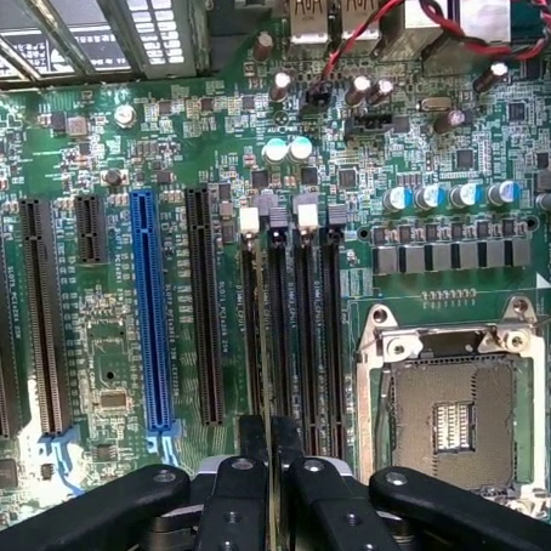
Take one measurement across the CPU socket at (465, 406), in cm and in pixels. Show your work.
Physical size ≈ 7.7 cm
Edges: (357, 410), (545, 404)
Size in the image = √((545 − 357)² + (410 − 404)²) = 188 px
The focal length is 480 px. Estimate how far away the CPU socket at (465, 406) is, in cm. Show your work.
Distance = focal length × physical size / size in the image = 480 × 7.7 / 188 = 19.7 cm
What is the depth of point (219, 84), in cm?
18.1
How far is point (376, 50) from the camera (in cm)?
17.7
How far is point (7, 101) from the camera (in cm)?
18.1
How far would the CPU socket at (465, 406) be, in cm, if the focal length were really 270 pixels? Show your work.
Distance = focal length × physical size / size in the image = 270 × 7.7 / 188 = 11.1 cm
